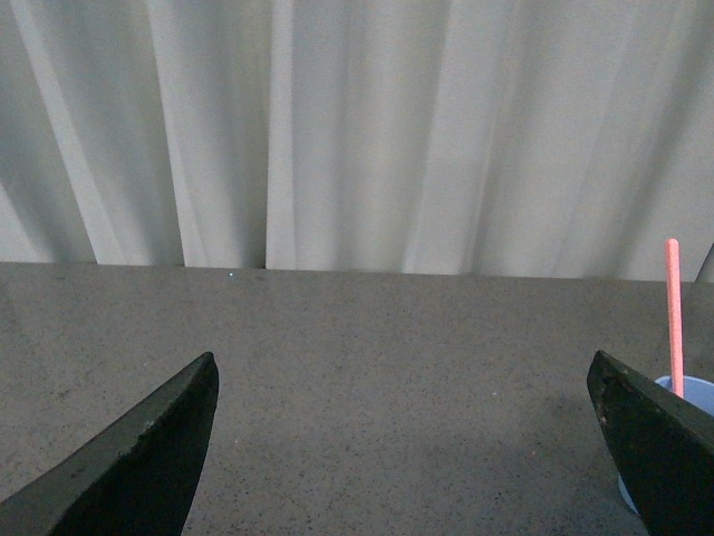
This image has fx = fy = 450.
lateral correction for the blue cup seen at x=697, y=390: Right
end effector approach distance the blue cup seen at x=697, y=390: 6.9 in
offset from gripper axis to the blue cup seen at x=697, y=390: Right 10.1 in, down 7.1 in
